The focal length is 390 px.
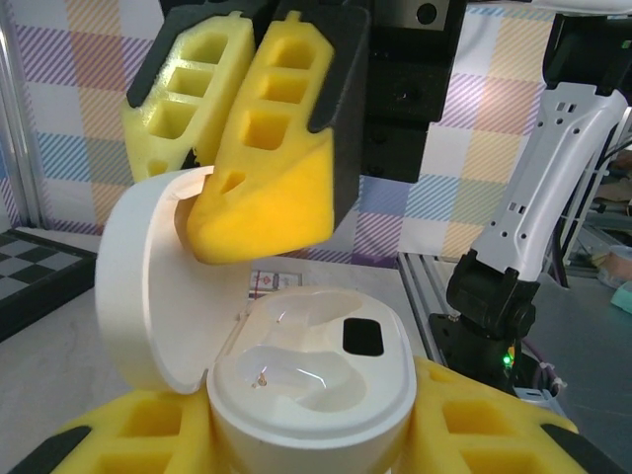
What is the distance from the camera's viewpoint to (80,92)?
68.5cm

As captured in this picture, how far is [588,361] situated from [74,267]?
0.720 meters

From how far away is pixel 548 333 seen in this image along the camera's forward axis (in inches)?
22.78

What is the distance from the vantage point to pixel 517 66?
63.6cm

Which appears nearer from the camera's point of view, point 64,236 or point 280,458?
point 280,458

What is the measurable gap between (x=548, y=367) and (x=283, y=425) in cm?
54.6

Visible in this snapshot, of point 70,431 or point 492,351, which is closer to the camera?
point 70,431

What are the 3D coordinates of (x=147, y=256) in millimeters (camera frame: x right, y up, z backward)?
(-25, -3, -59)

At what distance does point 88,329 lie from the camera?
48.1cm

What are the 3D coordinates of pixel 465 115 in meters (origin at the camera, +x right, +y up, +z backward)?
(0.269, 0.214, -0.669)

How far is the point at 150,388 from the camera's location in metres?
0.071

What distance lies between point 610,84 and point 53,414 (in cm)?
60.1

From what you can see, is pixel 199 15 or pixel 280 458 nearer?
pixel 280 458

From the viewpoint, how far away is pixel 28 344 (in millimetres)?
448

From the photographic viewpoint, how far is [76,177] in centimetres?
75.0

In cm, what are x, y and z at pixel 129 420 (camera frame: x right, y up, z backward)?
(-3.4, -3.4, -7.1)

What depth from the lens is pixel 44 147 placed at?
0.728 metres

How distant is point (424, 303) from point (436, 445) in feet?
1.888

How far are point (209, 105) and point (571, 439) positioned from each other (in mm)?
98

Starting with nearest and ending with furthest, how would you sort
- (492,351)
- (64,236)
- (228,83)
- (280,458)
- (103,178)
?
(280,458) < (228,83) < (492,351) < (64,236) < (103,178)

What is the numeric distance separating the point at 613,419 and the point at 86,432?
0.562 metres

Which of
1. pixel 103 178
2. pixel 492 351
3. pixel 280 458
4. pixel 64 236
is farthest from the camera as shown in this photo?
pixel 103 178

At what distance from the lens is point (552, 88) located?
38.0cm
